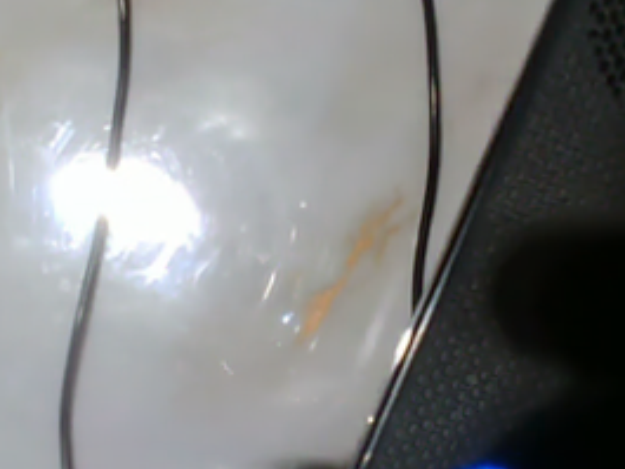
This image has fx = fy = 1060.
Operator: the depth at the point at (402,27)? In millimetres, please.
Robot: 268 mm from the camera.
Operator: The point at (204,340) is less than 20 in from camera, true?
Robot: Yes.
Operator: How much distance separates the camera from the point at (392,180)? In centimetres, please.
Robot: It's roughly 26.8 cm from the lens.
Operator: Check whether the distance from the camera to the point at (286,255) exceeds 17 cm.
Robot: Yes.
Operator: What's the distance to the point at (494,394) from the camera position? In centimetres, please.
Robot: The point at (494,394) sits about 18.7 cm away.
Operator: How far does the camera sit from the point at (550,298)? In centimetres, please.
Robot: It's about 18.6 cm away.
